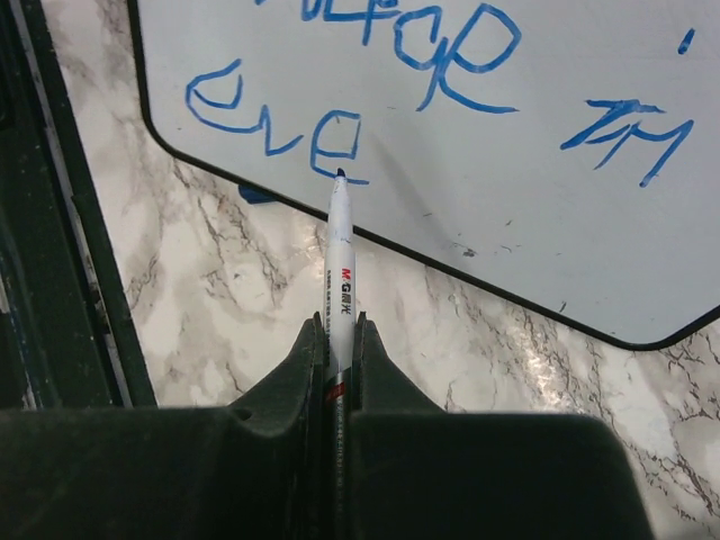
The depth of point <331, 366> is 101mm.
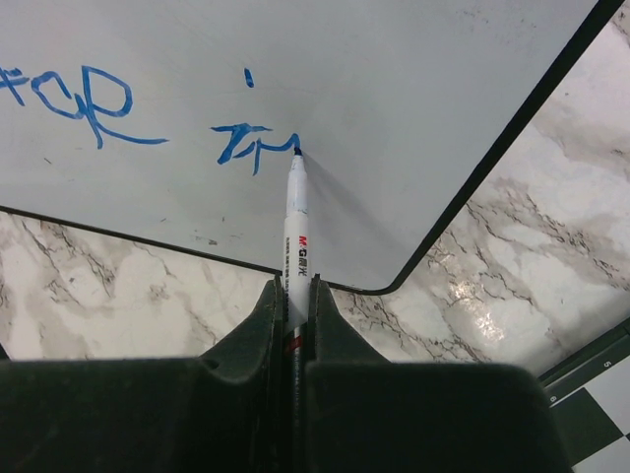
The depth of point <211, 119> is 156mm.
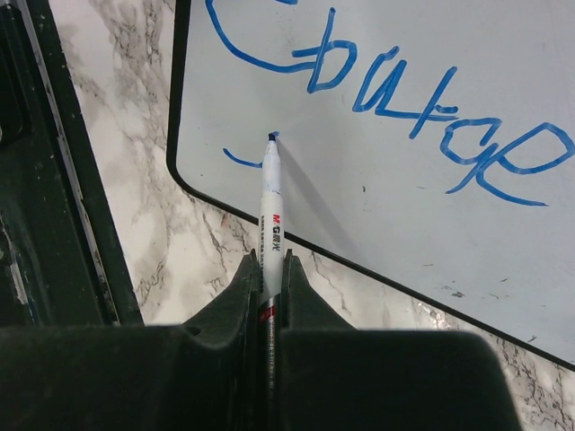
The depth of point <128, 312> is 290mm.
